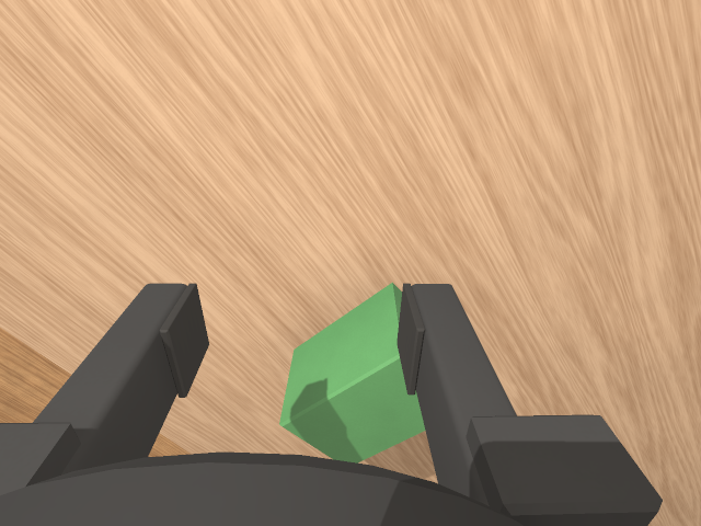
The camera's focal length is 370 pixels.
Measured from the camera, the block at x=353, y=385 is 171 millimetres away.
Between the point at x=325, y=471 and the point at x=147, y=206, the object deeper in the scene is the point at x=147, y=206.
The point at x=503, y=180 has a depth from the camera of 175 millimetres.
The point at x=674, y=366 is at a depth of 238 millimetres.
The distance from the camera to the point at x=381, y=18 is 142 millimetres.
The depth of the point at x=230, y=23 is 144 millimetres.
The block at x=353, y=385 lies at a distance from the point at x=230, y=23 of about 157 millimetres.
The point at x=325, y=471 and the point at x=481, y=114 sit about 163 millimetres from each other.
